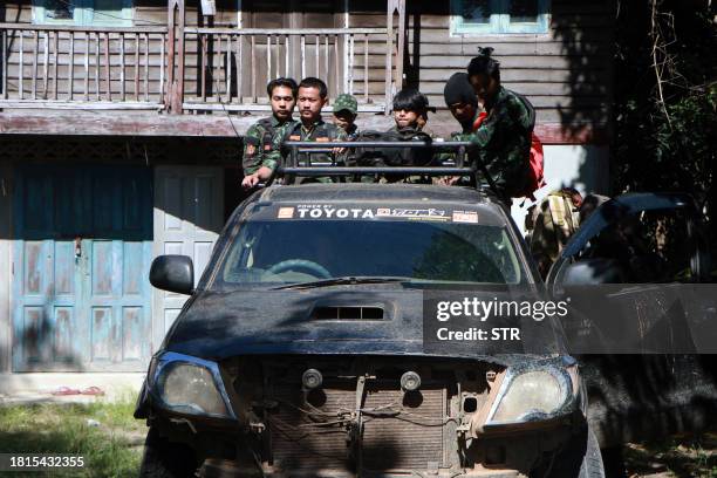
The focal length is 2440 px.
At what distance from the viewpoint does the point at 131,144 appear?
26.7 m

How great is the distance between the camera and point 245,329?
9977 mm

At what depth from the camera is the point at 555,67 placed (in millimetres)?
27687

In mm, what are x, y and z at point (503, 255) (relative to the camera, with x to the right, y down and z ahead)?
(703, 83, 11883)

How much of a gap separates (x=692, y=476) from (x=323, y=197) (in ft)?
12.5

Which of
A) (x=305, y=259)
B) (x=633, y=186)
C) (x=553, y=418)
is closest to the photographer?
(x=553, y=418)

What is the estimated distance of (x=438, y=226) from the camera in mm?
12062

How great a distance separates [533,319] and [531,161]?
5.57m

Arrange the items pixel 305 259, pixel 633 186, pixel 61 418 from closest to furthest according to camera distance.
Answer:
pixel 305 259
pixel 61 418
pixel 633 186

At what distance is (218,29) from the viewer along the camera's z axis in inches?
974

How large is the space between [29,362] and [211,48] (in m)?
4.11

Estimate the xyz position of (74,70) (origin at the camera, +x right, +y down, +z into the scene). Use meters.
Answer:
(-3.20, -1.89, 27.50)

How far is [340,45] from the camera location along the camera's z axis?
1095 inches

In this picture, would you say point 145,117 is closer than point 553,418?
No

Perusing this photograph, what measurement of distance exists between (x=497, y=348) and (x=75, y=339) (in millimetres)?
18278

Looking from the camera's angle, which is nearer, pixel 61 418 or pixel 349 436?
pixel 349 436

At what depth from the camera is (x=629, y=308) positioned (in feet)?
41.4

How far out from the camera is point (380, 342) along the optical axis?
9625 millimetres

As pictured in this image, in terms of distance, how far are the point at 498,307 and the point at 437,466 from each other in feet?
3.85

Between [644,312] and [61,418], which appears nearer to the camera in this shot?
[644,312]

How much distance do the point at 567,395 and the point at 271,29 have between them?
630 inches

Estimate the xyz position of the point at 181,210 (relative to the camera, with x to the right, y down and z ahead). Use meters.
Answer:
(-1.97, -0.32, 27.11)

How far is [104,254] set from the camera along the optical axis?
2773 centimetres
